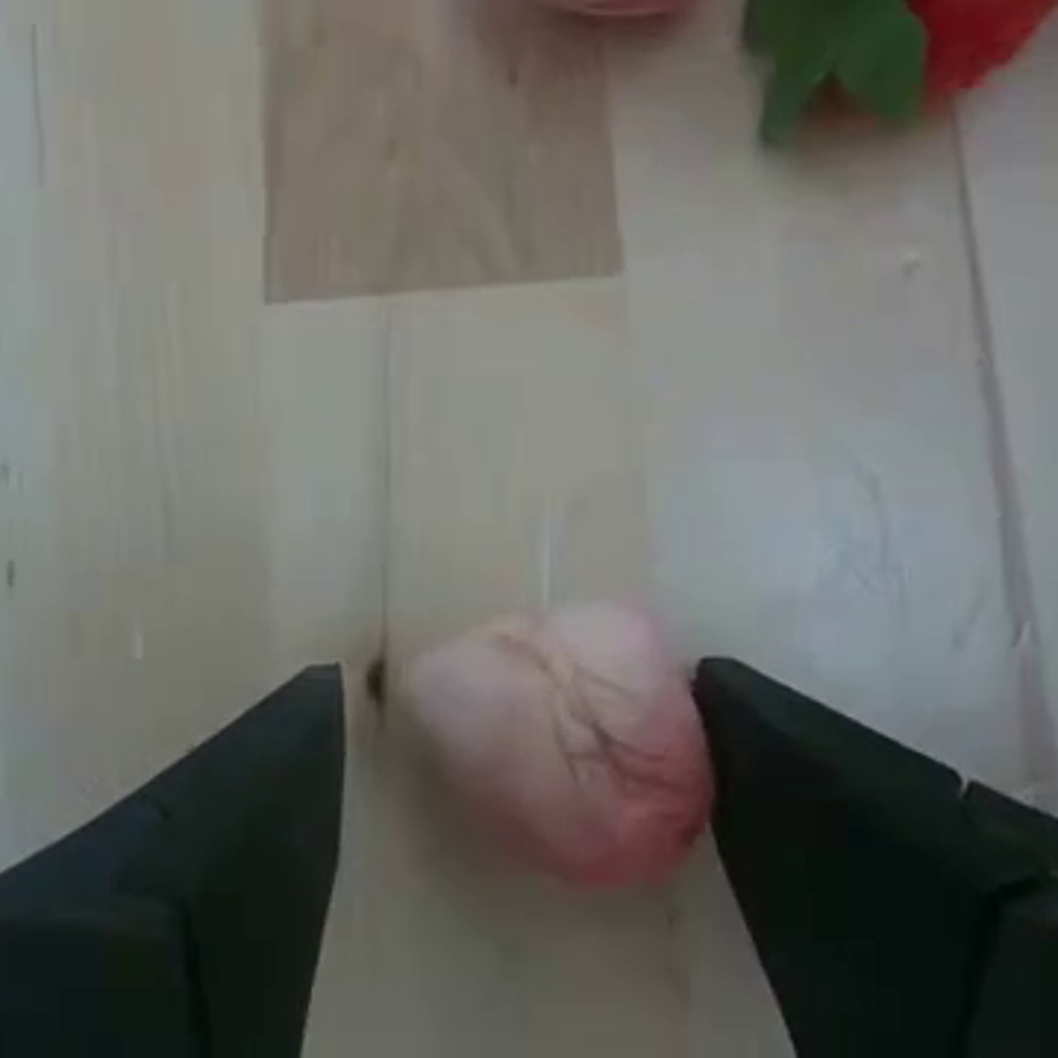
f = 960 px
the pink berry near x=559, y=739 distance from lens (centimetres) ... 10
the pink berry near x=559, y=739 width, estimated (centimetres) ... 3
